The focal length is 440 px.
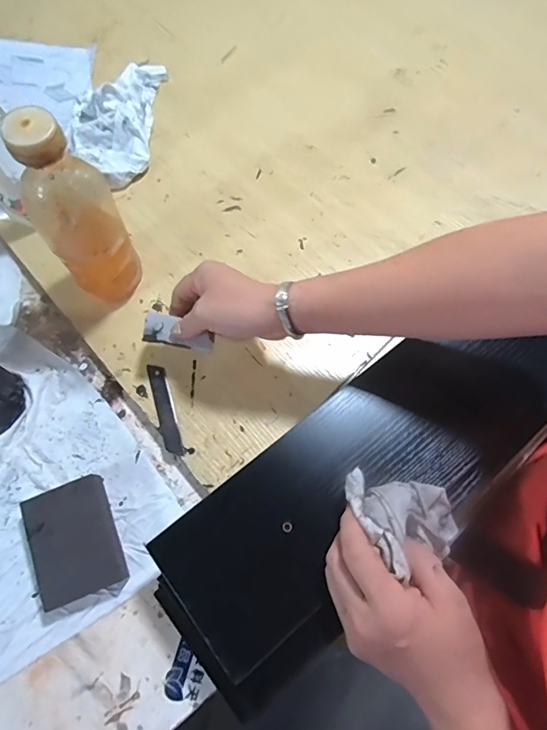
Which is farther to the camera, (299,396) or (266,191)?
(266,191)

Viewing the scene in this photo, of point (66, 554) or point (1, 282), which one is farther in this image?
point (1, 282)

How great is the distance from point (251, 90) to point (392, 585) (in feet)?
2.037

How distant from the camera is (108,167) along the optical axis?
52.5 centimetres

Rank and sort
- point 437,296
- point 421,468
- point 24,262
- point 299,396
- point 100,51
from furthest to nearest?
point 100,51, point 24,262, point 299,396, point 421,468, point 437,296

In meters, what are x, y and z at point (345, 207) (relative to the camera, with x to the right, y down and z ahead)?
(0.087, -0.192, 0.535)

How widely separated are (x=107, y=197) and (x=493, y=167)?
467 mm

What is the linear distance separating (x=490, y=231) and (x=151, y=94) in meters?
0.500

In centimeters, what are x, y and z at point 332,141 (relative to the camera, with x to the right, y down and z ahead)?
(7.8, -29.2, 57.6)

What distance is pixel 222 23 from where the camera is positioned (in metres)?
0.644

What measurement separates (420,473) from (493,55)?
62.3 centimetres

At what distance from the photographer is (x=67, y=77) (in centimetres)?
60.6

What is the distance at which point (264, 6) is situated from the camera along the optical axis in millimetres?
665

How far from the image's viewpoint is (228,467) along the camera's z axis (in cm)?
43.0

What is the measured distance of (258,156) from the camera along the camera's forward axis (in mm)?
568

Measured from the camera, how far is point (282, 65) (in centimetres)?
61.9

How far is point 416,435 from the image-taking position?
37.7 cm

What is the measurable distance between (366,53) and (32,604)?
782 mm

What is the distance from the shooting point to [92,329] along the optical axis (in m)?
0.480

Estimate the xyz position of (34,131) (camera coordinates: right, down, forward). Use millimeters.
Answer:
(-168, -164, 310)

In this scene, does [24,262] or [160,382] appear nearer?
[160,382]

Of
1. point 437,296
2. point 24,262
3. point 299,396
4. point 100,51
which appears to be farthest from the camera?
point 100,51

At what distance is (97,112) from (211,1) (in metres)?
0.280
